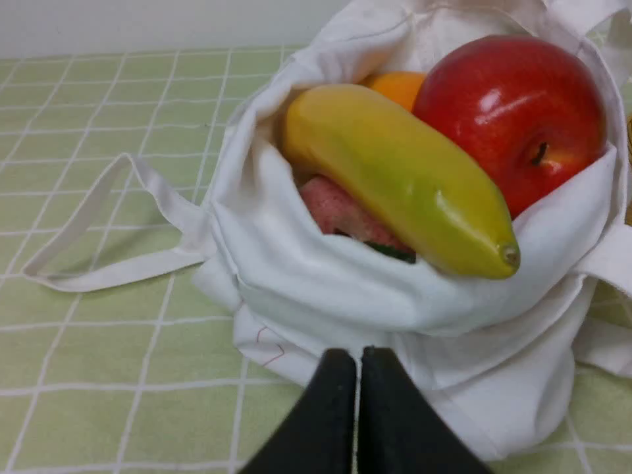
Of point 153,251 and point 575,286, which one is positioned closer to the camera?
point 575,286

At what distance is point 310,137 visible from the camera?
0.232 m

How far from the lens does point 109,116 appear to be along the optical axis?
1.587 ft

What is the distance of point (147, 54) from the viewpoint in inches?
22.33

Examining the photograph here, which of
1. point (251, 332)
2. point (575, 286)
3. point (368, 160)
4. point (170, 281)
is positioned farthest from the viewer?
point (170, 281)

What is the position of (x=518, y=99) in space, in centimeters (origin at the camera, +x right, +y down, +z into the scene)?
(7.6, -5.2, 22.0)

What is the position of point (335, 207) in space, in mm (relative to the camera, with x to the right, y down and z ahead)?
(8, -13, 255)

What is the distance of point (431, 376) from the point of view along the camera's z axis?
217mm

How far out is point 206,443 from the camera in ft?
0.853

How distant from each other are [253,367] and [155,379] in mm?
46

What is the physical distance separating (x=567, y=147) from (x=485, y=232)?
0.090 m

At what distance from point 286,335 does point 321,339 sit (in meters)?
0.017

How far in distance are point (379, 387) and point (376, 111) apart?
133 mm

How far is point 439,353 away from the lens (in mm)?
217

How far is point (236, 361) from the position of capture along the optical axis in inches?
11.49

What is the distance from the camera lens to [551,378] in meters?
0.225

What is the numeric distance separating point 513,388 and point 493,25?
0.675 feet

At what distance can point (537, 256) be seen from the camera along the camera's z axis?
0.663 feet

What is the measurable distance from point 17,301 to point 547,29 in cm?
31.1

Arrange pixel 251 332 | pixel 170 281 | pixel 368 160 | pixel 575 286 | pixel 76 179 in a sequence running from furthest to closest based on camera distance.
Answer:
pixel 76 179, pixel 170 281, pixel 251 332, pixel 575 286, pixel 368 160

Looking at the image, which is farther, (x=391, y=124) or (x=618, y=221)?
(x=618, y=221)

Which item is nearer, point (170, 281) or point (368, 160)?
point (368, 160)

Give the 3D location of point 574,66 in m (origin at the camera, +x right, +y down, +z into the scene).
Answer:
(0.101, -0.067, 0.230)
